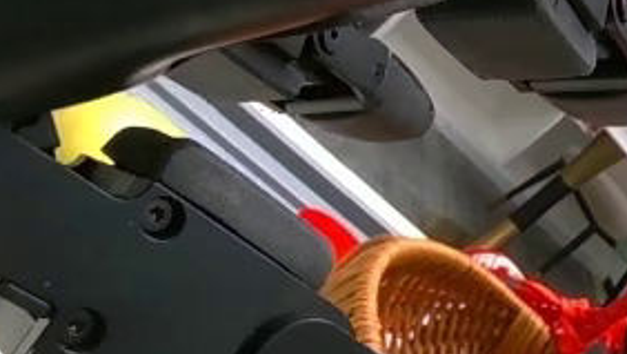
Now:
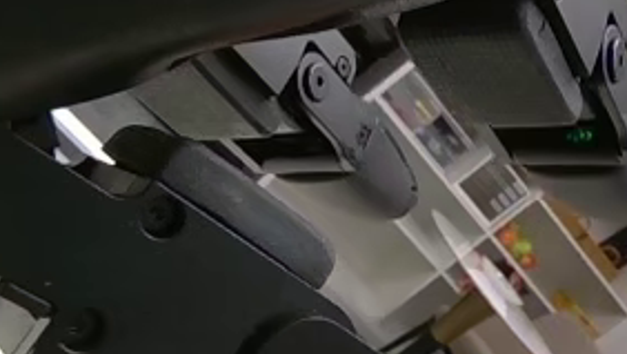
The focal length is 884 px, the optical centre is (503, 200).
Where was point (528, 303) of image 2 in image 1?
out of view
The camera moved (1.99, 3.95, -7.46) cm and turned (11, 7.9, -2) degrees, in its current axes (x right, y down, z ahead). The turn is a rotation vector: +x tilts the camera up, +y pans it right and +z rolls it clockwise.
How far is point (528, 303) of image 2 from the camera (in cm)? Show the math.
In image 1: out of view, so can't triangulate
Estimated depth ≈ 413.1 cm
